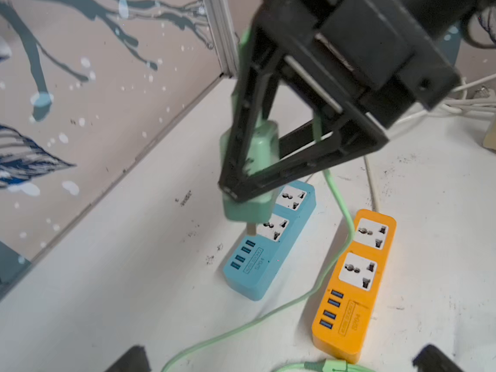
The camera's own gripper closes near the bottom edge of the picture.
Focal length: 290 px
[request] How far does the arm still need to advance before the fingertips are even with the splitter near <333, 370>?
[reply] 0.11 m
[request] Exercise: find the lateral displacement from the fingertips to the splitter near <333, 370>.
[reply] right: 0.05 m
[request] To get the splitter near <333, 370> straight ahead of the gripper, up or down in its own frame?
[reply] down
